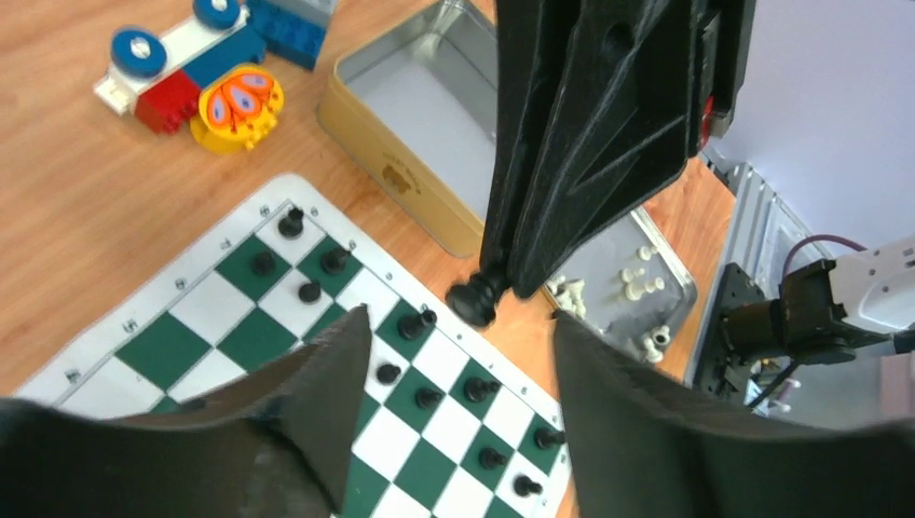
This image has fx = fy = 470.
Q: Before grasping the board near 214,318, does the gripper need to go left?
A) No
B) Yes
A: B
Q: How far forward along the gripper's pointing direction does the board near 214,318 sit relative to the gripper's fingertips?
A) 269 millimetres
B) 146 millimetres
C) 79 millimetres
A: C
